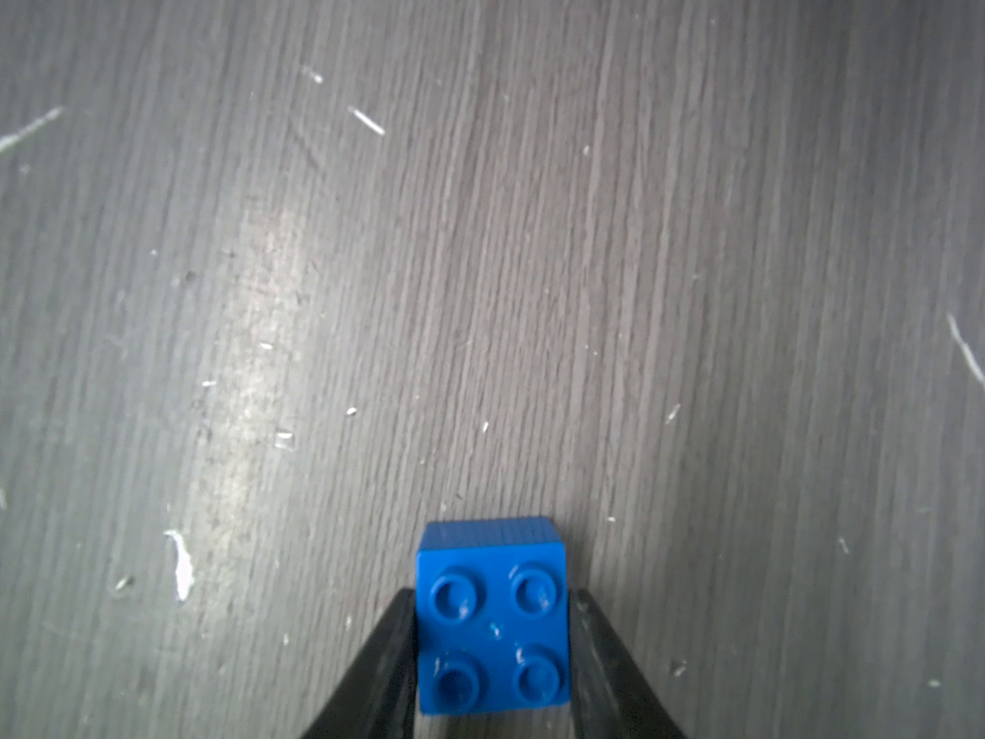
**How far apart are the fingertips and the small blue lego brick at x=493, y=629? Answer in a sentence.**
I'd put it at 1.1 centimetres.

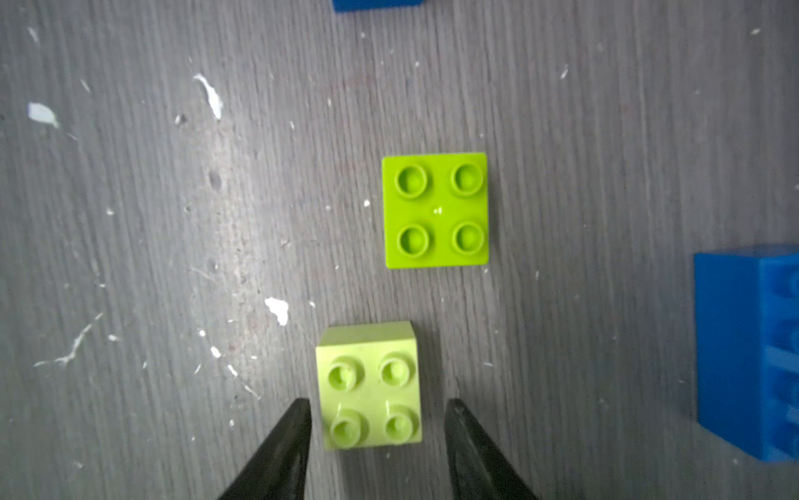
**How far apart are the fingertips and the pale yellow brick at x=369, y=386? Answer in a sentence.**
I'd put it at 1.6 centimetres.

